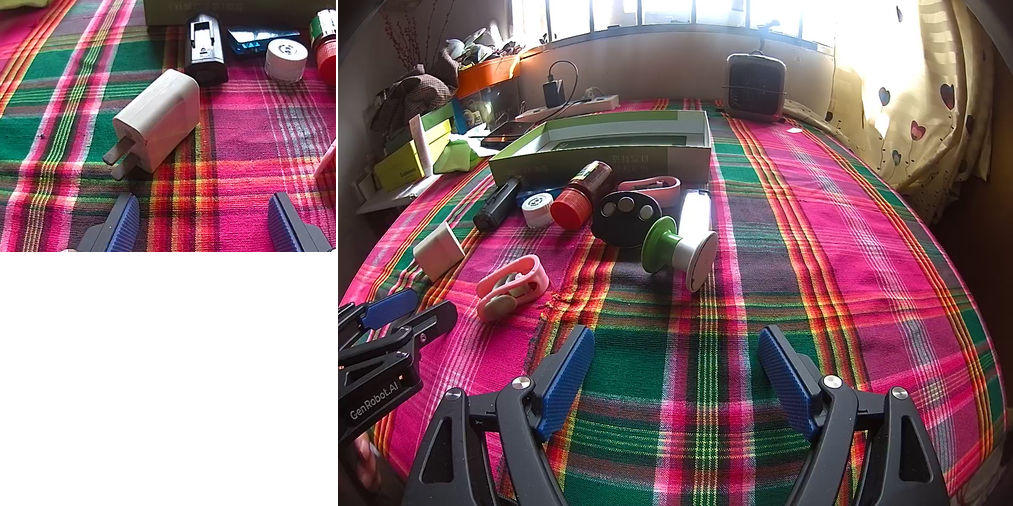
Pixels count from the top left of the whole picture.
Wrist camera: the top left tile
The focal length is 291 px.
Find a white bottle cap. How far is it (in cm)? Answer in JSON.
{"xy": [285, 60], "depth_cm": 17.3}
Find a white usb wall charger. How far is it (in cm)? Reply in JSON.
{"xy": [159, 126], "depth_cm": 12.3}
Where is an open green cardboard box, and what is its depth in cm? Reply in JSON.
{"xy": [269, 7], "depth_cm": 22.1}
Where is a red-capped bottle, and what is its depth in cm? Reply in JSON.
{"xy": [333, 45], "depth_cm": 17.2}
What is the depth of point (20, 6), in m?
0.27
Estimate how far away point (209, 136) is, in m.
0.15
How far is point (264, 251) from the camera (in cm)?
11.2
